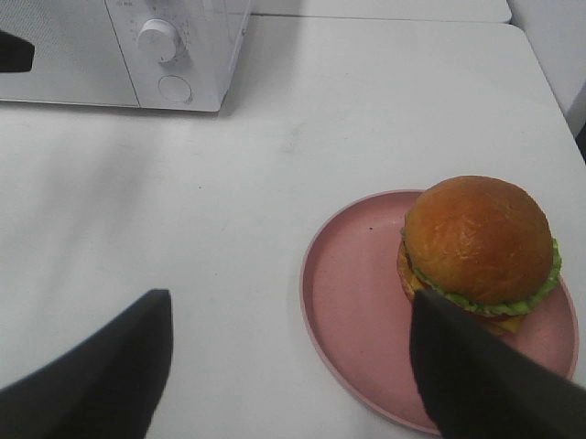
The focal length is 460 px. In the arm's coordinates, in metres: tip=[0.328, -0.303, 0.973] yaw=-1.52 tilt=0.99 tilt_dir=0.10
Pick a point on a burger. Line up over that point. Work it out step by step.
Burger: pixel (477, 248)
Where the gripper would land: below the image
Offset right in the image ~ 0.107 m
Offset up in the image ~ 0.094 m
Image right, in the arm's axes = (cos(yaw), sin(yaw)) = (cos(-1.52), sin(-1.52)) = (0.051, -0.999)
Image up, in the arm's axes = (-sin(yaw), cos(yaw)) = (0.999, 0.051)
Move = offset right * image right + offset up * image up = 0.107 * (0.051, -0.999) + 0.094 * (0.999, 0.051) = (0.099, -0.102) m
New position = tip + move = (0.328, -0.303) + (0.099, -0.102) = (0.427, -0.405) m
Length of the move = sqrt(0.099**2 + (-0.102)**2) = 0.142 m
Lined up before moving (within 0.02 m)? 0.142 >= 0.02, so no
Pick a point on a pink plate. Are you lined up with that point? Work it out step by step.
Pink plate: pixel (352, 302)
Where the gripper would land: below the image
Offset right in the image ~ 0.038 m
Offset up in the image ~ 0.107 m
Image right, in the arm's axes = (cos(yaw), sin(yaw)) = (cos(-1.52), sin(-1.52)) = (0.051, -0.999)
Image up, in the arm's axes = (-sin(yaw), cos(yaw)) = (0.999, 0.051)
Move = offset right * image right + offset up * image up = 0.038 * (0.051, -0.999) + 0.107 * (0.999, 0.051) = (0.109, -0.033) m
New position = tip + move = (0.328, -0.303) + (0.109, -0.033) = (0.437, -0.336) m
Length of the move = sqrt(0.109**2 + (-0.033)**2) = 0.114 m
Lined up (within 0.02 m)? 0.114 >= 0.02, so no
